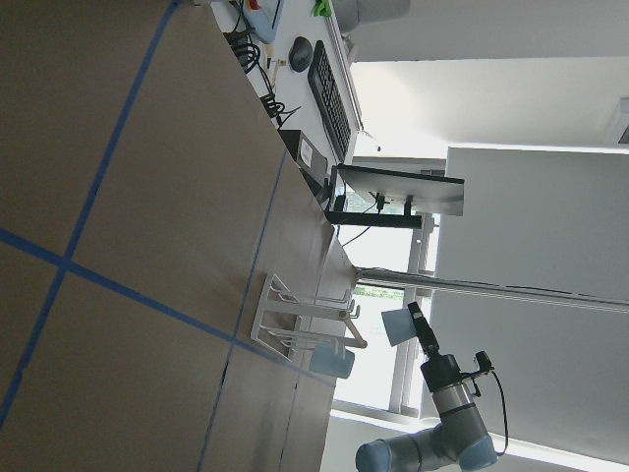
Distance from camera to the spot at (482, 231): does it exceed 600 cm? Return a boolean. false
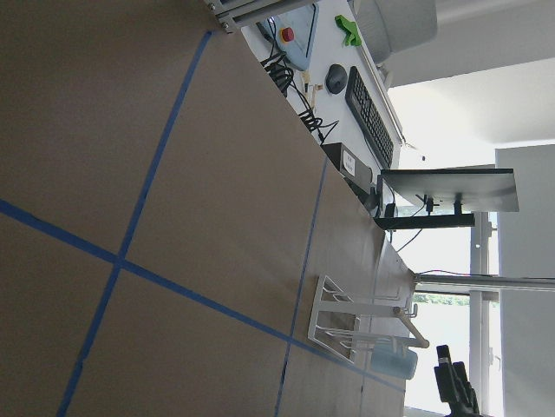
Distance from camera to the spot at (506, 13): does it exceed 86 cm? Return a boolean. true
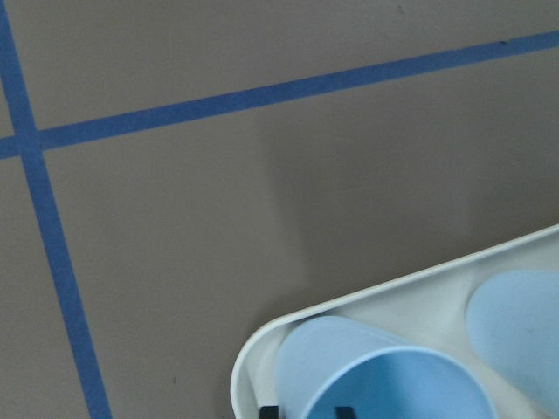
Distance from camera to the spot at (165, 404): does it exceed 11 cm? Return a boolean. true
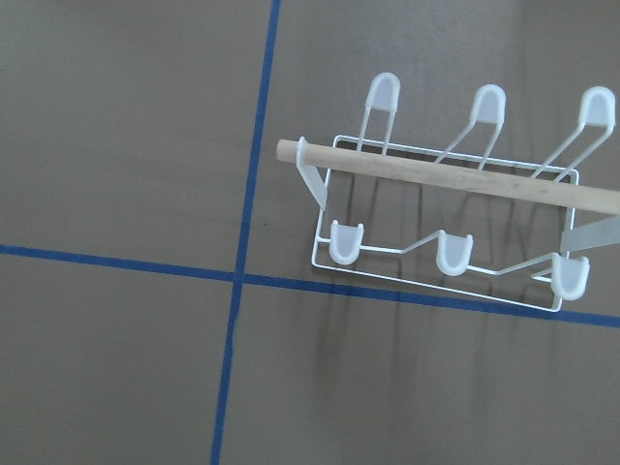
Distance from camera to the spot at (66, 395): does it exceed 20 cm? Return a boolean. true
